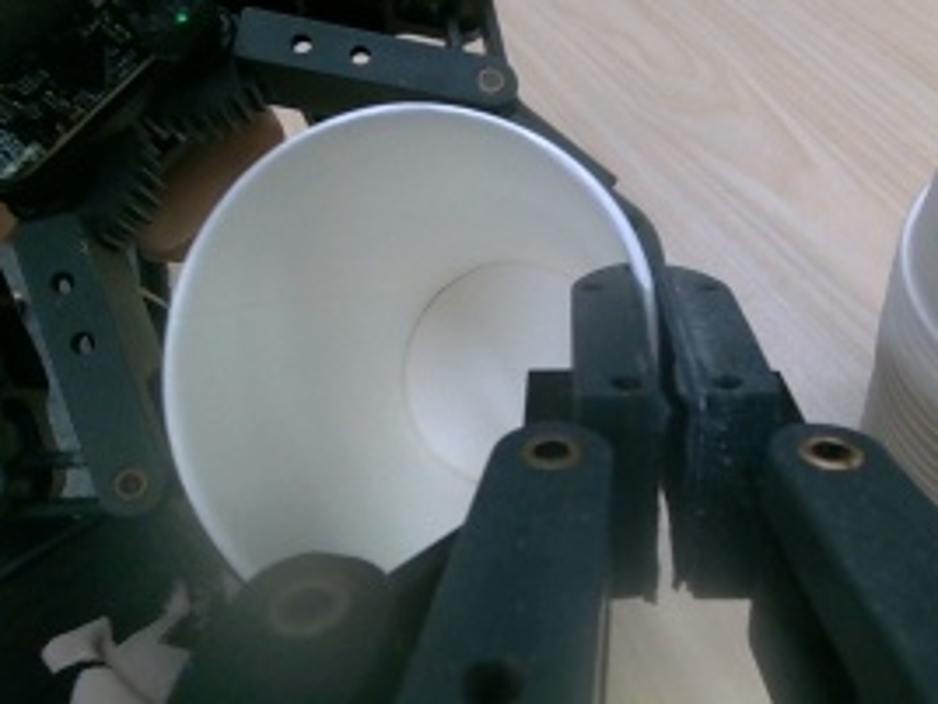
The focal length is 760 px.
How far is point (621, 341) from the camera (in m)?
0.085
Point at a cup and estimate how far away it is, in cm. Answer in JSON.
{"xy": [393, 250], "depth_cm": 13.8}
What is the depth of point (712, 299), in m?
0.096
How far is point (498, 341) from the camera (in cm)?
16.5
